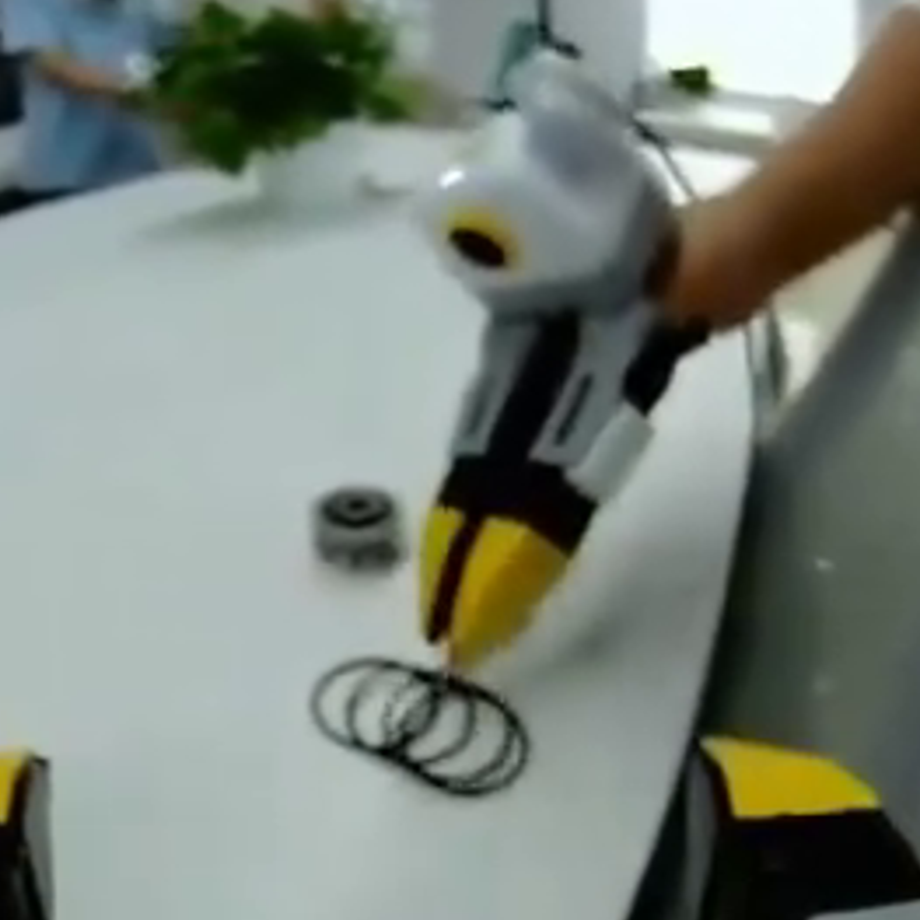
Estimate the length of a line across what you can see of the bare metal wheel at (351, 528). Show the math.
True span ≈ 3.8 cm
Endpoints: (313, 528), (400, 528)
Span in the image = 400 − 313 = 87 px
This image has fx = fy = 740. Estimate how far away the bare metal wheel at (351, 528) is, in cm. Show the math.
Distance from the camera = focal length × true span ÷ span in the image = 740 × 3.8 ÷ 87 = 32.3 cm
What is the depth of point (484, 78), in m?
4.991
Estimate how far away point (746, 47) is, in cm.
409.2
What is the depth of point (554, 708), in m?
0.239
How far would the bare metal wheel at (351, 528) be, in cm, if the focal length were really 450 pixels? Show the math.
Distance from the camera = focal length × true span ÷ span in the image = 450 × 3.8 ÷ 87 = 19.7 cm
